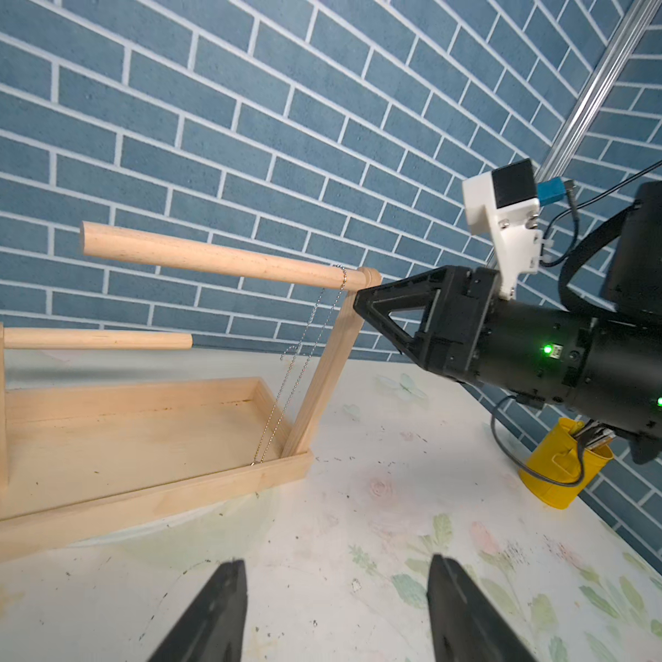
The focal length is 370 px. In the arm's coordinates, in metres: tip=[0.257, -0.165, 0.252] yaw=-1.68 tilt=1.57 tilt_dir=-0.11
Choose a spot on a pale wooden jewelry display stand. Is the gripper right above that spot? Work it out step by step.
Pale wooden jewelry display stand: at (88, 460)
Going straight down, the gripper lands: below the picture
Gap right in the picture ≈ -0.160 m
Gap up in the picture ≈ 0.217 m
Picture right, in the arm's axes = (cos(yaw), sin(yaw)) = (cos(-1.68), sin(-1.68)) = (-0.109, -0.994)
Picture up, in the arm's axes = (-sin(yaw), cos(yaw)) = (0.994, -0.109)
Move = gap right × picture right + gap up × picture up = -0.160 × (-0.109, -0.994) + 0.217 × (0.994, -0.109) = (0.233, 0.135) m
Target = tip + move = (0.257, -0.165) + (0.233, 0.135) = (0.490, -0.030) m
Distance to move = √(0.233² + 0.135²) = 0.269 m
Lined up (within 0.02 m)? 0.269 ≥ 0.02, so no
